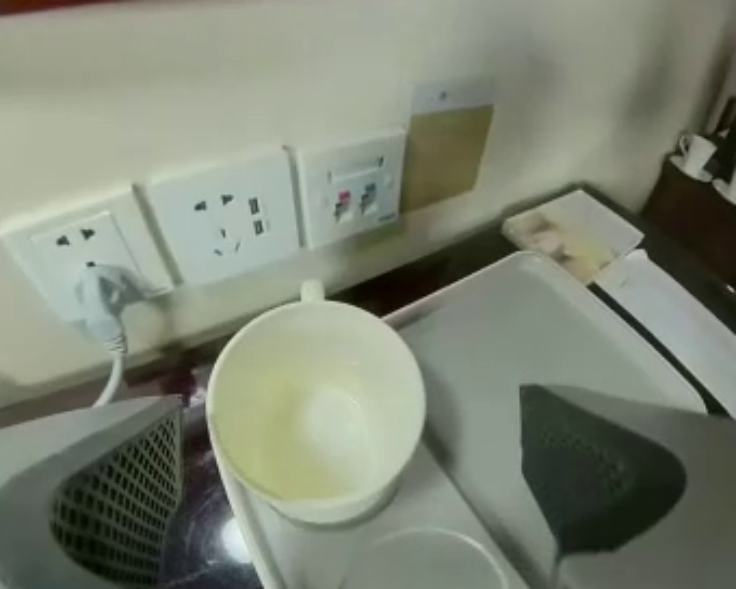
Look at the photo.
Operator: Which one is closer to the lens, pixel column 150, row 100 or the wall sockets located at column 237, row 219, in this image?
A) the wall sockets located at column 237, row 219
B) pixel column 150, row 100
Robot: B
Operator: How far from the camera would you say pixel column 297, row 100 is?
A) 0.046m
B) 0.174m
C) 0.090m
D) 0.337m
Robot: B
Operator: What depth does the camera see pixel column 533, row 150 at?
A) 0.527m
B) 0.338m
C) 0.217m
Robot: B
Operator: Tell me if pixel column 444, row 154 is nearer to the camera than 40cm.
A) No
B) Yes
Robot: B
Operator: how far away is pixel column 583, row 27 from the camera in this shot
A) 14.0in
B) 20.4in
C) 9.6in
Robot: C
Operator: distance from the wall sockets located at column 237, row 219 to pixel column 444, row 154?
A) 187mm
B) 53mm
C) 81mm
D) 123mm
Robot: A
